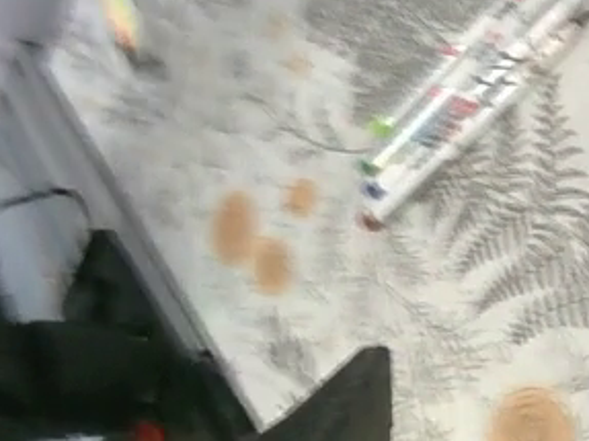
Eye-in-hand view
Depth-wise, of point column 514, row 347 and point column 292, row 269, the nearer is point column 514, row 347.
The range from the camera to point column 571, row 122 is 33 cm.
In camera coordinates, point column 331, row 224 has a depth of 43 cm.
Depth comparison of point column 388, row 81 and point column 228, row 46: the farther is point column 228, row 46.
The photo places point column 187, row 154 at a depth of 53 cm.
